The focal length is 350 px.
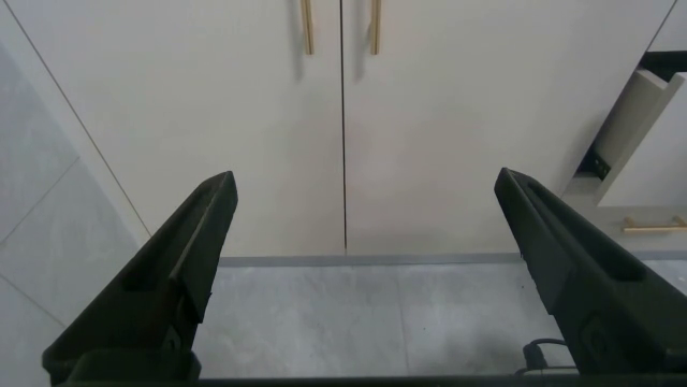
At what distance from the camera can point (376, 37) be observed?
0.41 meters

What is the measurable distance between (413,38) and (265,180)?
32.5 centimetres

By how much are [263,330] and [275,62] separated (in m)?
0.55

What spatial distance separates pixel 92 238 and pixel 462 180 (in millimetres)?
646

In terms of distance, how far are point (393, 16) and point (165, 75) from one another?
1.012 feet

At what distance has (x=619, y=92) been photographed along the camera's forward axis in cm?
49.1

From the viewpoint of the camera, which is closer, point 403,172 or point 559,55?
point 559,55

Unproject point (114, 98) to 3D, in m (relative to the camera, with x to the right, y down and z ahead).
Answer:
(-0.323, -0.136, 0.496)

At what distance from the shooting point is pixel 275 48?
0.45m

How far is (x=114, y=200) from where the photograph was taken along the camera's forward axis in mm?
638

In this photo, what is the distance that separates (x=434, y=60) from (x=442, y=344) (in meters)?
0.56

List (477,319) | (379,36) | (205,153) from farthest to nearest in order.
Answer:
(477,319) > (205,153) > (379,36)

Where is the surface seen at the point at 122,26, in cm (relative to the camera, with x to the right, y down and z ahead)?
(-26.8, -20.6, 42.7)

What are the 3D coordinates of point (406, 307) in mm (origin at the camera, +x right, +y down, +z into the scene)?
(145, 253, 776)

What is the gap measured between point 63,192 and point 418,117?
55.7 centimetres

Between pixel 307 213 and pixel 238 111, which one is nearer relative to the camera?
pixel 238 111

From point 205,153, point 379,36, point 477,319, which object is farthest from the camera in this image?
point 477,319

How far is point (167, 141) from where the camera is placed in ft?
1.79

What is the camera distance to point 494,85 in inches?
18.93

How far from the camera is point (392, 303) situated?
78.4 cm

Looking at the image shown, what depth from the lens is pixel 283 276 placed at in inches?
32.62

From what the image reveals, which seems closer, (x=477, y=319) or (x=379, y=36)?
(x=379, y=36)

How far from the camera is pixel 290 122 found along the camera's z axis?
1.711ft
